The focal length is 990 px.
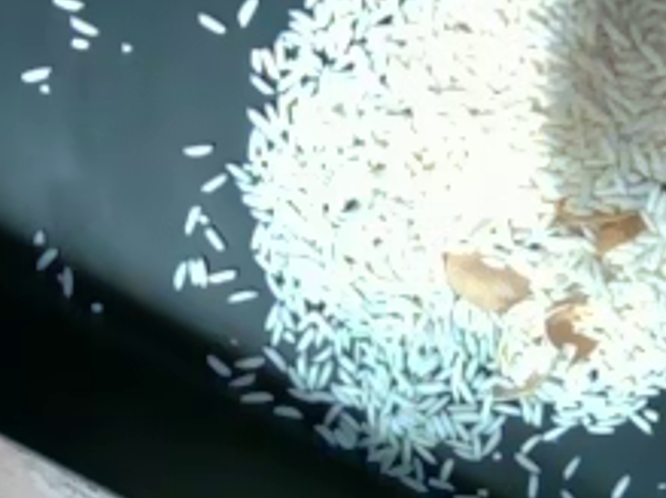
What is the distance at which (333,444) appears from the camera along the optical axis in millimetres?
224

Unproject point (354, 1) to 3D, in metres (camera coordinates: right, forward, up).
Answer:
(0.005, 0.200, 0.049)

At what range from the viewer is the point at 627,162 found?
0.193m

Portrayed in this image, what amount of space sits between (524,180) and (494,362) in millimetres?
41

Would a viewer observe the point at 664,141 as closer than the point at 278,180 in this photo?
Yes

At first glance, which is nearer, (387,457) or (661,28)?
(661,28)

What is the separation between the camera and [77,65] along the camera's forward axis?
217mm

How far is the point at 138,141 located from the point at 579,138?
92 mm

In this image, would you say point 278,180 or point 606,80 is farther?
point 278,180

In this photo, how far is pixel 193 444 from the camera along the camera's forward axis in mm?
213

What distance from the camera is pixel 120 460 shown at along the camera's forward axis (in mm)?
198

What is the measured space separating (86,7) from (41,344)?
70mm

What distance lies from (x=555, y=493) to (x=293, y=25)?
0.116m

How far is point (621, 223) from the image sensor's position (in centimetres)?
19.6

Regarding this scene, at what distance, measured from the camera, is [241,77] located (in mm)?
209

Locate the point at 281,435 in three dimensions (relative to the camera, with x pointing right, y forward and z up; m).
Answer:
(-0.010, 0.225, -0.042)

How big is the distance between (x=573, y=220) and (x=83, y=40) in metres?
0.106

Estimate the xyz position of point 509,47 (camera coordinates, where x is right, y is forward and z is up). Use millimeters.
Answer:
(35, 194, 40)

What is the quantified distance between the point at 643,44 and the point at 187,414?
4.86 inches

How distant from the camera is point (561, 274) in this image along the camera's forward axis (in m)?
0.200

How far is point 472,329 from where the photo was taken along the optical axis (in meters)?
0.209
